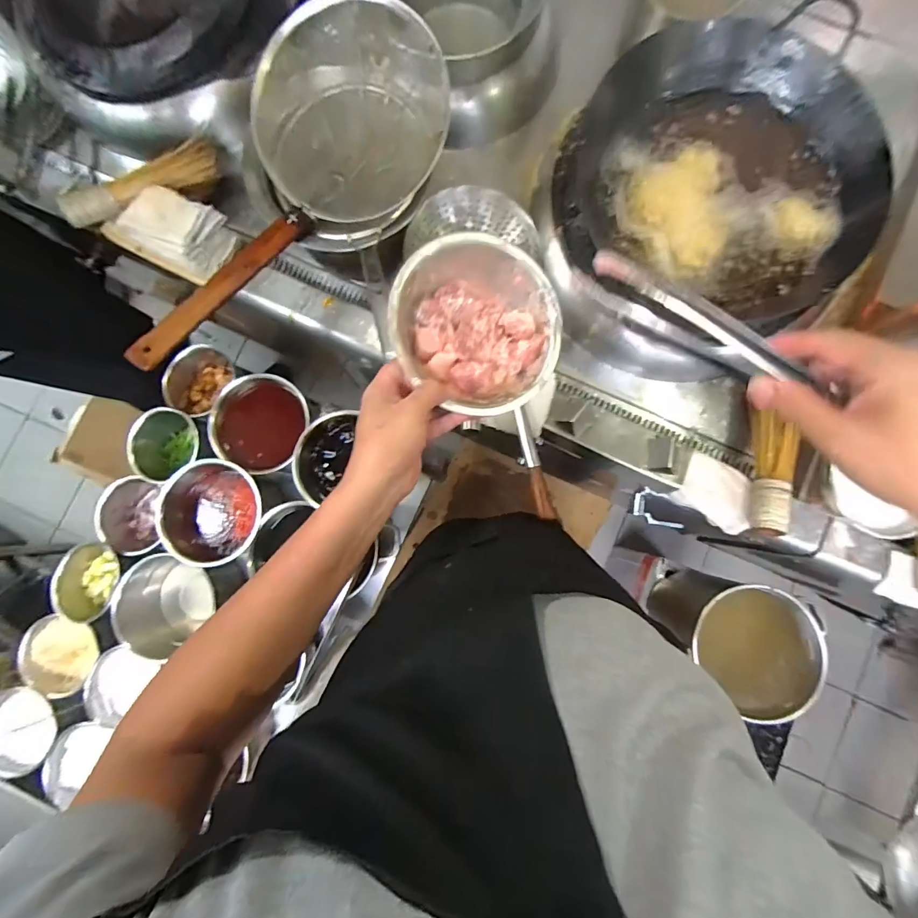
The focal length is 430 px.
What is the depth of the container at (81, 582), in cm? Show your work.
Opposite edges: (86, 543), (86, 623)
Physical size parallel to the image plane ≈ 12.7 cm
Size in the image = 623 - 543 = 80 px
Distance from the camera = focal length · physical size / size in the image = 430 · 12.7 / 80 = 68.3 cm
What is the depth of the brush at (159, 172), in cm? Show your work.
Opposite edges: (60, 212), (217, 156)
Physical size parallel to the image plane ≈ 29.0 cm
Size in the image = √((217 - 60)² + (212 - 156)²) = 167 px
Distance from the camera = focal length · physical size / size in the image = 430 · 29.0 / 167 = 74.7 cm
